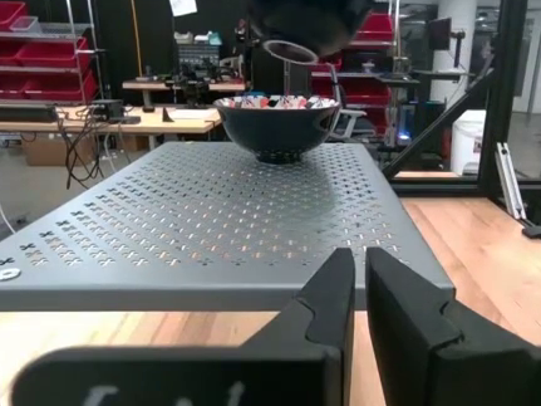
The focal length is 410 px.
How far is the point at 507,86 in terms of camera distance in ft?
2.165

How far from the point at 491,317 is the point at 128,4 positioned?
16.790 ft

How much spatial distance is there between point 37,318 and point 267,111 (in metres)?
0.312

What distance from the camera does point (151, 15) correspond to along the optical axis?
15.219 feet

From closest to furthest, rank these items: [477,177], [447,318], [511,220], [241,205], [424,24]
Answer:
[447,318] < [241,205] < [511,220] < [477,177] < [424,24]

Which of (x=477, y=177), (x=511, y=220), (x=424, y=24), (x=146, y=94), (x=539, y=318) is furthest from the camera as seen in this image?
(x=146, y=94)

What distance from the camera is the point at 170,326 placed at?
41.4cm

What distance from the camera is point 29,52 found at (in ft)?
14.851

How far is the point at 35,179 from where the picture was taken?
3.900 meters

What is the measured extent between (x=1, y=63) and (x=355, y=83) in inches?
142.23

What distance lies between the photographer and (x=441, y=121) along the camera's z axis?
0.708 meters

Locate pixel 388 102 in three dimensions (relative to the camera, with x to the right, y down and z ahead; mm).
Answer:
(1169, -993, 3889)

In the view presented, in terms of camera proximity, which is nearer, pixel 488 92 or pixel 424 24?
pixel 488 92

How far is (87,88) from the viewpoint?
469.5cm

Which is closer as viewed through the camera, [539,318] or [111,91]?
[539,318]

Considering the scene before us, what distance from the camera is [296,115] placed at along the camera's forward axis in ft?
1.123

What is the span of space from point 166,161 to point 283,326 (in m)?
0.354

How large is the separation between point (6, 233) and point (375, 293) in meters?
3.338

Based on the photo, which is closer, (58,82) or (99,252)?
(99,252)

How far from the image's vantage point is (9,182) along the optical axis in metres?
3.807

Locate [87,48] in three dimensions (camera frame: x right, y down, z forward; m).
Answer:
(-1.970, -1.683, 4.677)

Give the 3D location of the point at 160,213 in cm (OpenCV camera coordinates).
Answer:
(-7.0, 0.6, 27.4)

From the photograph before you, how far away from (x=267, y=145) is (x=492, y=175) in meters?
0.552
